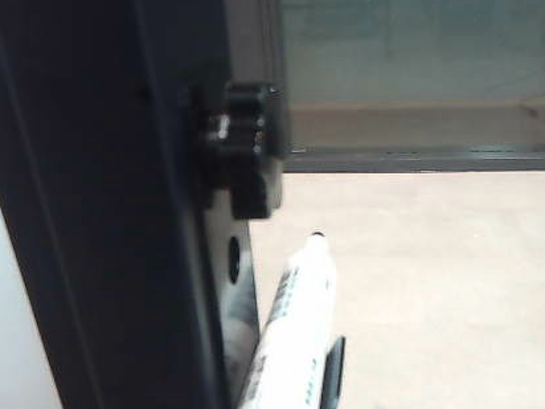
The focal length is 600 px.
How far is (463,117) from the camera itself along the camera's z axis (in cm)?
208.6

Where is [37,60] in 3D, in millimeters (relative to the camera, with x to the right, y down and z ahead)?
(-29, -18, 79)

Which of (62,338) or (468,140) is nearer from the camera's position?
(62,338)

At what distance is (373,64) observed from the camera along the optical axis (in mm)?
2048

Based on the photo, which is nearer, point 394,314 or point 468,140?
point 394,314

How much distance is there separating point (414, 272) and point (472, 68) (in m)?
0.810

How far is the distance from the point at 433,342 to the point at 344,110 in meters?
1.029

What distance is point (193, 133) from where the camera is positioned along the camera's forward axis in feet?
0.294

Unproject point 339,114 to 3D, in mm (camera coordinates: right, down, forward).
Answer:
(240, -323, 2149)

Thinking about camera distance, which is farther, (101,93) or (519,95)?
(519,95)

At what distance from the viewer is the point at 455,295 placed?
4.918 ft

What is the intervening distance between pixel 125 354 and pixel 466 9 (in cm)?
204.3

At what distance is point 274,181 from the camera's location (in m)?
0.099

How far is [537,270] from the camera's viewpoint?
1572 mm

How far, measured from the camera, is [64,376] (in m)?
0.111

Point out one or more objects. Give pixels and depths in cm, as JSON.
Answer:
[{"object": "black knob", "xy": [238, 142], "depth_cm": 9.1}, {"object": "pen", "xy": [278, 395], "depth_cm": 10.9}, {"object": "black frame post", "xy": [91, 191], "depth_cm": 8.6}]

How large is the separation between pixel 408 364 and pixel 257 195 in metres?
1.281

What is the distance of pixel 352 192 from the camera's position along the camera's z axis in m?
2.081
